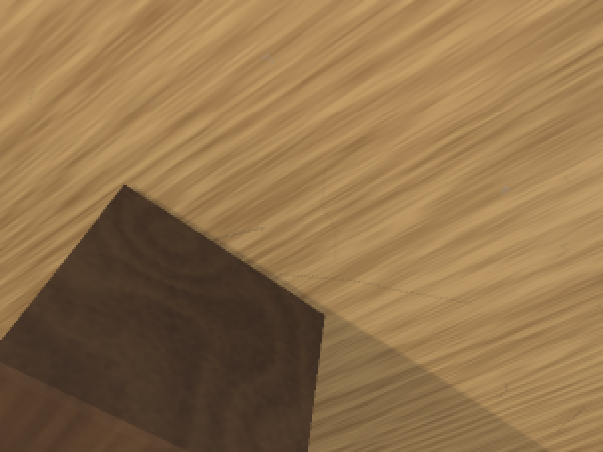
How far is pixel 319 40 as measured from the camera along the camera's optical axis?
85mm

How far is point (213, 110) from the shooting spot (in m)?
0.093

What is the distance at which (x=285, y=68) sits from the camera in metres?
0.088

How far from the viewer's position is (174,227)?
0.331ft

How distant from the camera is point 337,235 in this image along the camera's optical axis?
10.2 centimetres

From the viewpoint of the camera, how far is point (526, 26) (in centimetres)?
8.0

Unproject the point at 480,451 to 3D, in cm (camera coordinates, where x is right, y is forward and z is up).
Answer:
(4.4, 12.9, -5.5)

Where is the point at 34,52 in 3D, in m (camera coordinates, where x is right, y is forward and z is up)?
(-0.039, 0.092, 0.025)

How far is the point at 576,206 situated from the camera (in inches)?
3.67

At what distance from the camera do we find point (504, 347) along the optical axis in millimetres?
111
